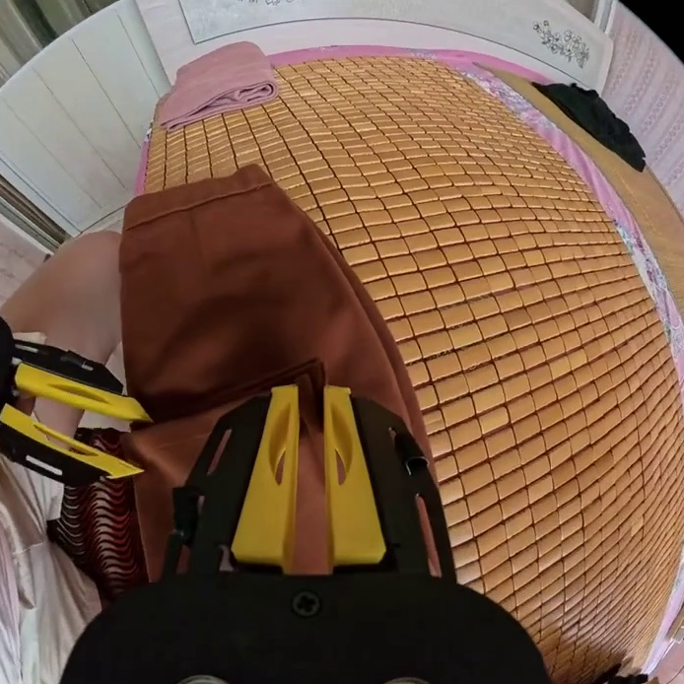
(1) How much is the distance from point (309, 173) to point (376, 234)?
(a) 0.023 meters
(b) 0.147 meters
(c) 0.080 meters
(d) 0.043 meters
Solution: (b) 0.147 meters
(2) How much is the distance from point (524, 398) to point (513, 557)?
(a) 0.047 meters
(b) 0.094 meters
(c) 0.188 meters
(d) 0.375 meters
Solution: (c) 0.188 meters
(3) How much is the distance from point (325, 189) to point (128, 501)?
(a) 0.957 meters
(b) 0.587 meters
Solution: (b) 0.587 meters
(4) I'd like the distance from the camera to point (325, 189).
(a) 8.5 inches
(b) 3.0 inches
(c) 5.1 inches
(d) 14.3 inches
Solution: (d) 14.3 inches
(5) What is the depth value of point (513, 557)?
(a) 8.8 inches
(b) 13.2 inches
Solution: (a) 8.8 inches
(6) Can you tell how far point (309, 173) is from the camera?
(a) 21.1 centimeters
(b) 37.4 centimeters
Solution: (b) 37.4 centimeters
